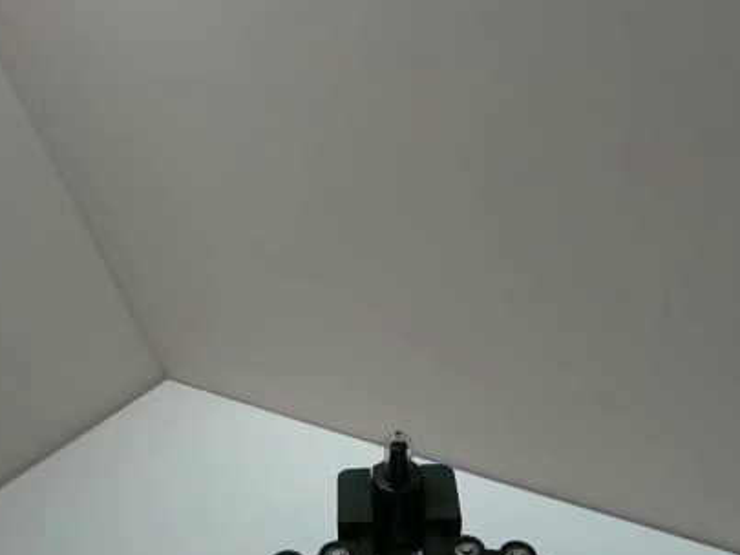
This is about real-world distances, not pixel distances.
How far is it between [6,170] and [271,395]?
39.5cm

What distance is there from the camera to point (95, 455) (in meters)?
0.821

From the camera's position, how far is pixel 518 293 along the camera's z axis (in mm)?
442

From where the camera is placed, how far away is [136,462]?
77.0cm

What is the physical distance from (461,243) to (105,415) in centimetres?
62.4

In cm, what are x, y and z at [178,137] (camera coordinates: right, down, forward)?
(-16.7, -12.2, 62.9)

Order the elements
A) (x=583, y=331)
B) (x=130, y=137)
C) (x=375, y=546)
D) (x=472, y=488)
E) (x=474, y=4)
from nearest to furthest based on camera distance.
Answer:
1. (x=375, y=546)
2. (x=474, y=4)
3. (x=583, y=331)
4. (x=472, y=488)
5. (x=130, y=137)

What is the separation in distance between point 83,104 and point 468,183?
18.76 inches

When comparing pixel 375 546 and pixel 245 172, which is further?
pixel 245 172

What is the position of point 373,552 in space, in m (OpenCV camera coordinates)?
(0.001, 0.056, 0.148)

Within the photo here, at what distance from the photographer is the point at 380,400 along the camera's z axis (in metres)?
0.620

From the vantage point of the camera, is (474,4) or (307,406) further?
(307,406)

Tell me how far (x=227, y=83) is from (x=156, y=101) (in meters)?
0.115

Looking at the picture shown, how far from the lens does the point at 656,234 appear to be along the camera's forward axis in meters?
0.353

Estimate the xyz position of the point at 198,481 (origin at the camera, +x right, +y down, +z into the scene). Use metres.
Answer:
(-0.165, 0.197, 0.696)

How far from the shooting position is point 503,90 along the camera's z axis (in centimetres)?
37.3

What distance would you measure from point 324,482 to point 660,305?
0.354 metres

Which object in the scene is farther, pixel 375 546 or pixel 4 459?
pixel 4 459

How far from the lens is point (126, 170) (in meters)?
0.733

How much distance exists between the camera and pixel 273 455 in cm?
69.1

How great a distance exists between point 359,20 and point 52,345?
0.620 m

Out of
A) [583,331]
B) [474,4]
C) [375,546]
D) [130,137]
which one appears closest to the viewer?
[375,546]

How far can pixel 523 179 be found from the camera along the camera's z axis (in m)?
0.395
